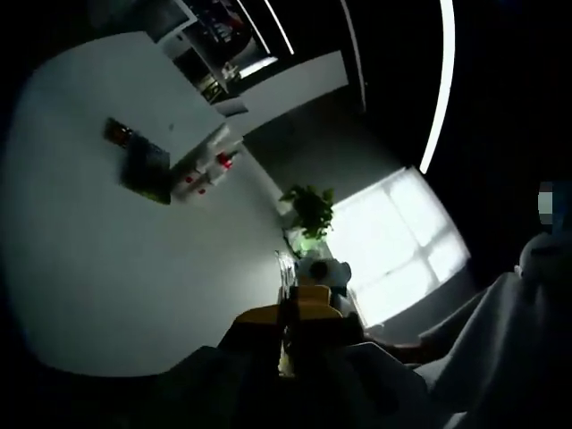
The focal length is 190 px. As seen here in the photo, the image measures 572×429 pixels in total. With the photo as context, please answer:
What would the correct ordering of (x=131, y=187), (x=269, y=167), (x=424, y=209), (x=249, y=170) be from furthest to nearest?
(x=269, y=167) → (x=424, y=209) → (x=249, y=170) → (x=131, y=187)

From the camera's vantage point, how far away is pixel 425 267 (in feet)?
6.63

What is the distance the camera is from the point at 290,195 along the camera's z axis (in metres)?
1.25

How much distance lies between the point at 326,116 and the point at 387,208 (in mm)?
2160

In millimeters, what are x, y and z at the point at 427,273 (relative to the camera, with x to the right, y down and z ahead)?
(1871, 792, 1980)

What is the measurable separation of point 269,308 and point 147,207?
0.30 meters

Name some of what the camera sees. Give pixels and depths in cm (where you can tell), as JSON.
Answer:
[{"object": "white desk", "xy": [107, 268]}, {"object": "dark packet", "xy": [146, 171], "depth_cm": 28.4}]

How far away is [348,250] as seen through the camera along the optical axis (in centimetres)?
252.2

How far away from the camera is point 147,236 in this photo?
9.50 inches

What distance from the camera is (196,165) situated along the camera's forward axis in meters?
0.33

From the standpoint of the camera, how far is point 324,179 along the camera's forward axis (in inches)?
116.24

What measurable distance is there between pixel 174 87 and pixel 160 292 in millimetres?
766

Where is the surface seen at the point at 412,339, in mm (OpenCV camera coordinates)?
(1612, 1633, 1686)

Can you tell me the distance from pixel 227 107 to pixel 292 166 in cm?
177.5

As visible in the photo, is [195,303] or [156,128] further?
[156,128]

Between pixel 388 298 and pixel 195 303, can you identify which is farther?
pixel 388 298

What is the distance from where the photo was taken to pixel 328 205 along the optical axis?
1.24 metres

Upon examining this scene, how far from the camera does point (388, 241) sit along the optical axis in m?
2.36
